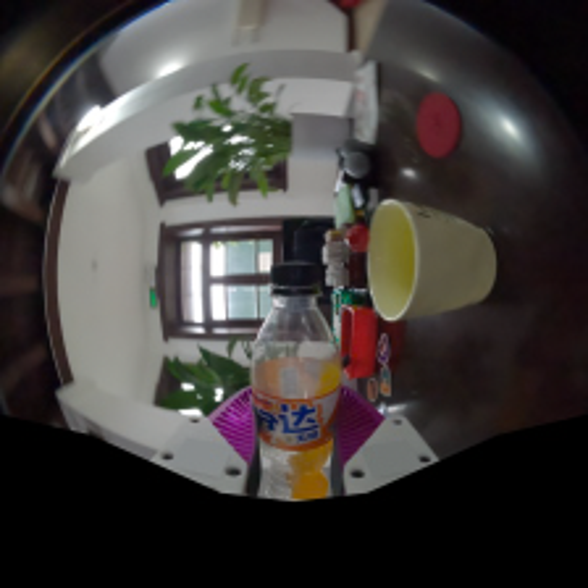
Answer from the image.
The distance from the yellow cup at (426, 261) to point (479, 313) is 9 centimetres.
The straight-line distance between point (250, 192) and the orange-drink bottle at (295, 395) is 369 centimetres.
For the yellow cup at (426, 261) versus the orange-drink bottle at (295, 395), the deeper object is the yellow cup.
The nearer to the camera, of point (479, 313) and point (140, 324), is point (479, 313).
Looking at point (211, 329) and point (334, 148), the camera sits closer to point (334, 148).
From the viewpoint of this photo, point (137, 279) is 307 centimetres away.
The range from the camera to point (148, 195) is 305 centimetres.
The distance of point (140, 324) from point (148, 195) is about 218 centimetres.
